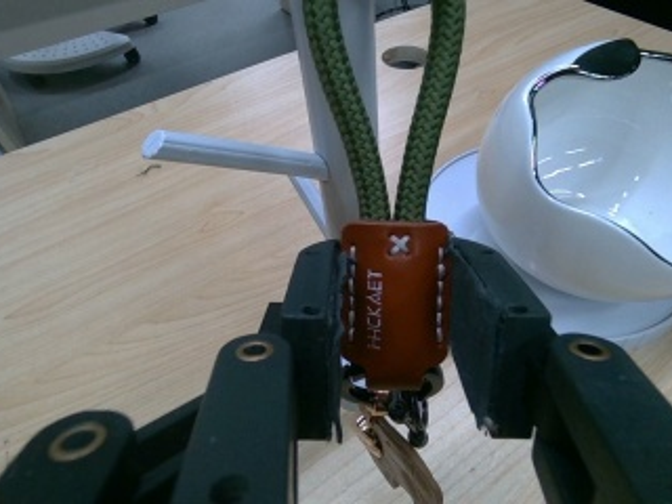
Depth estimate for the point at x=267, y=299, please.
Close to 10.8 in.

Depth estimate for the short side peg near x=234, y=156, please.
Close to 4.4 in.

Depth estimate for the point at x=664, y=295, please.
Close to 7.9 in.

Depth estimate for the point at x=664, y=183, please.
Close to 9.8 in.

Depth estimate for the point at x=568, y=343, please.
Close to 2.8 in.

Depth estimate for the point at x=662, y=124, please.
Close to 9.7 in.

